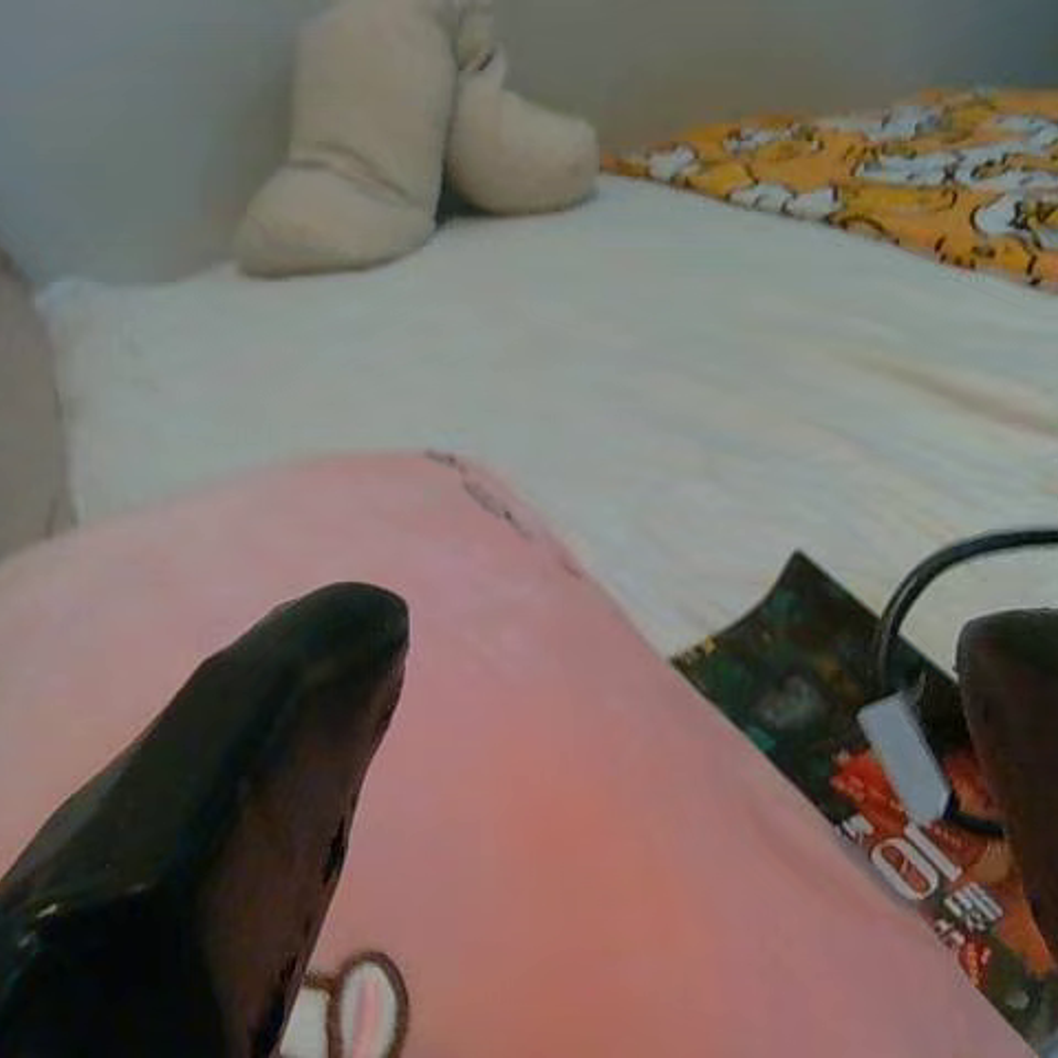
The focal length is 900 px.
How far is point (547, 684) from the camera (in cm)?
24.7
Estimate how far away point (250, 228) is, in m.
1.005
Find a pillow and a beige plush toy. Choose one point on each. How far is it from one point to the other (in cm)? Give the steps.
Pillow: pixel (583, 876), depth ≈ 19.4 cm
Beige plush toy: pixel (406, 104), depth ≈ 103.1 cm
Gap in the image plane ≈ 61.0 cm
Depth gap = 103.1 − 19.4 = 83.7 cm
Total distance = √(gap in the image plane² + depth gap²) = √(61.0² + 83.7²) = 103.6 cm
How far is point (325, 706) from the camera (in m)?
0.081
